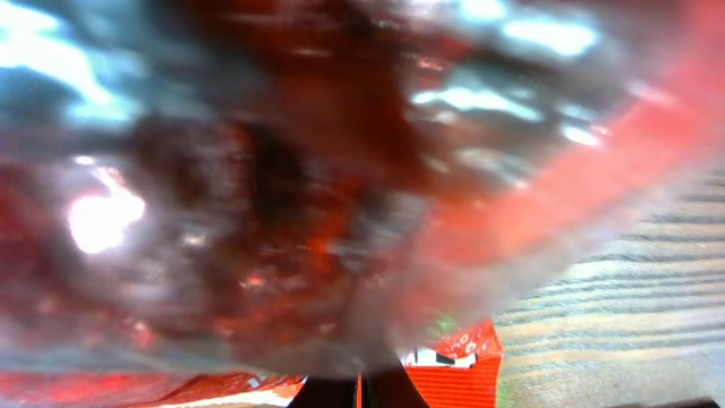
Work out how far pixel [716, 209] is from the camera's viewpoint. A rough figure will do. Approximately 0.15 meters
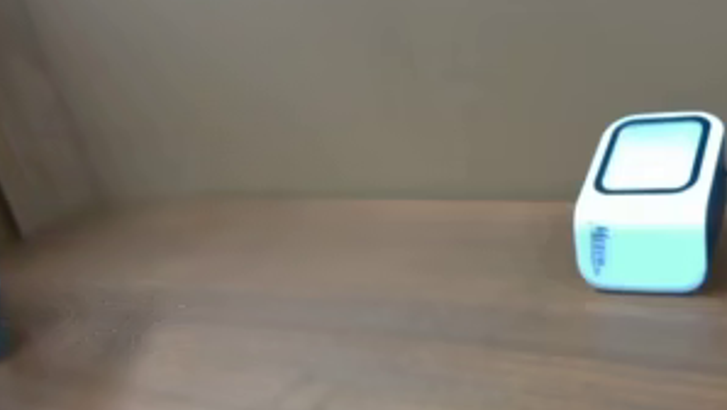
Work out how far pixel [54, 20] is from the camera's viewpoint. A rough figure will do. Approximately 1.05 meters
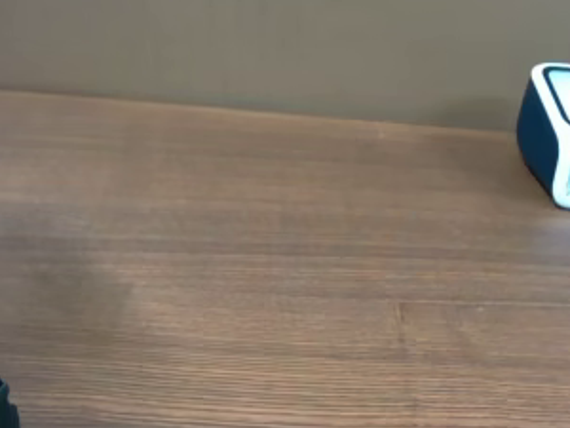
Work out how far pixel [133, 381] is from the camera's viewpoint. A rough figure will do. Approximately 0.32 meters
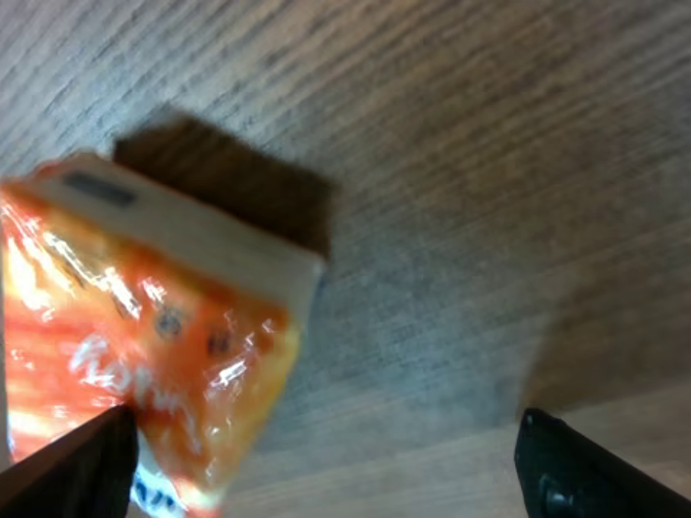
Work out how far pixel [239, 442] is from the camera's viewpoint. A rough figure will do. Approximately 0.08 meters
